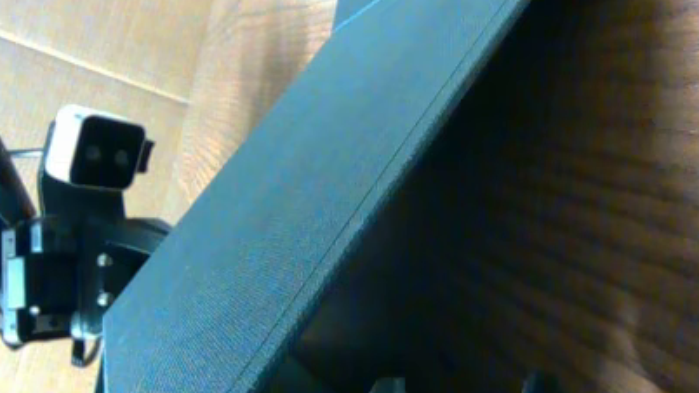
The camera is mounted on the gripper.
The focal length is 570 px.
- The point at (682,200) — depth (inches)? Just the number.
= 3.9
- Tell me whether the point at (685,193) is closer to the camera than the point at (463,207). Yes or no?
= Yes.
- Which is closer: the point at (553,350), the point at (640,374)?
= point at (640,374)
